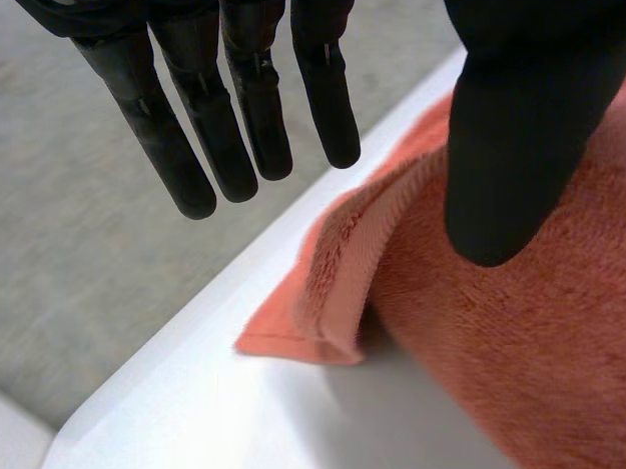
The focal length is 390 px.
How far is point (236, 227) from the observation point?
2.186 ft

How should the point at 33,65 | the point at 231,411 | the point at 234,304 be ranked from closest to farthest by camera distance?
the point at 231,411, the point at 234,304, the point at 33,65

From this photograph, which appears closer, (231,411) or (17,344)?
(231,411)

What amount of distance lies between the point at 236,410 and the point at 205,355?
13.0cm

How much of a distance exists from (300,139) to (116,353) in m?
0.463

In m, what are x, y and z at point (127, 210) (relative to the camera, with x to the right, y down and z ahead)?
(-0.285, -0.037, 0.604)

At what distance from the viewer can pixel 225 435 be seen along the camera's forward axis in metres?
0.261

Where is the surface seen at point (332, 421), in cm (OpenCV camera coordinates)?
(1.1, 10.3, 21.5)

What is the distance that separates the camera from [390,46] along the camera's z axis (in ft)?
2.452

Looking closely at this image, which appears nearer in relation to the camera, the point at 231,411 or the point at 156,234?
the point at 231,411

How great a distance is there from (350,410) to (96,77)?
0.595m

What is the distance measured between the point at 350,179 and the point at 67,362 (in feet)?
1.649

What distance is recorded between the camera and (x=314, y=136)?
0.705 meters

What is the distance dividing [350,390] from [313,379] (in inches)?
1.35

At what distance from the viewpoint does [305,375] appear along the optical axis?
259 mm

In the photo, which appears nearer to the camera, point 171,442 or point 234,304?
point 171,442

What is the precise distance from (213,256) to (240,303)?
22.8 centimetres

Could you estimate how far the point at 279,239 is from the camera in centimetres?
56.0

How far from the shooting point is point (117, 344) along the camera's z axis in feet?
2.006

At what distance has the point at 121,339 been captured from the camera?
2.012 ft

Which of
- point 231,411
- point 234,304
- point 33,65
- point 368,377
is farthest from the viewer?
point 33,65

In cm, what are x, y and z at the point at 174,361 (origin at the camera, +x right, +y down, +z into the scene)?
(-15.8, 14.6, 44.9)

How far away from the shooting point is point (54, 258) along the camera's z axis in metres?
0.573
